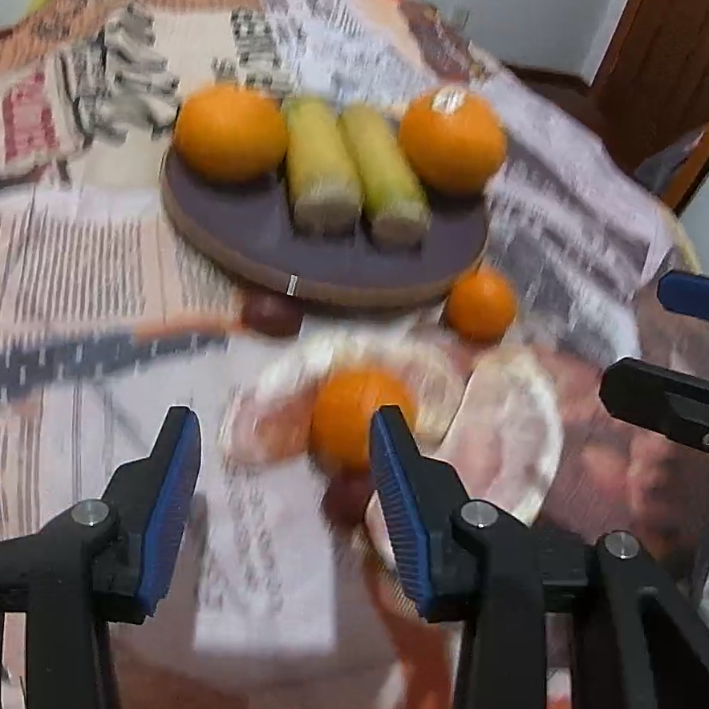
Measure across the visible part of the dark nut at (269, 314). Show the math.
Real span: about 2.7 cm
Edges: (242, 309), (301, 321)
Span in pixels = sqrt((301 - 242)^2 + (321 - 309)^2) = 60 px
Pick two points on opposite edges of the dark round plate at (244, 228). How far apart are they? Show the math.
Real span: about 16.4 cm
Edges: (167, 214), (475, 262)
Span in pixels = sqrt((475 - 167)^2 + (262 - 214)^2) = 312 px
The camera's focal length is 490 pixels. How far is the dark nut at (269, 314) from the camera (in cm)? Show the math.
Depth = focal length * real span / span in pixels = 490 * 2.7 / 60 = 22.1 cm
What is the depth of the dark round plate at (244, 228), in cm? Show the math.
Depth = focal length * real span / span in pixels = 490 * 16.4 / 312 = 25.8 cm
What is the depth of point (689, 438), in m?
0.093
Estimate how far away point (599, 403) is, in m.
0.208
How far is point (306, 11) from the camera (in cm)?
52.5
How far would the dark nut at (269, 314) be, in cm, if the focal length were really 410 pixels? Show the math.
Depth = focal length * real span / span in pixels = 410 * 2.7 / 60 = 18.4 cm
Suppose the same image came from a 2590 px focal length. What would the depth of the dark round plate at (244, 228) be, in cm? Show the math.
Depth = focal length * real span / span in pixels = 2590 * 16.4 / 312 = 136.1 cm
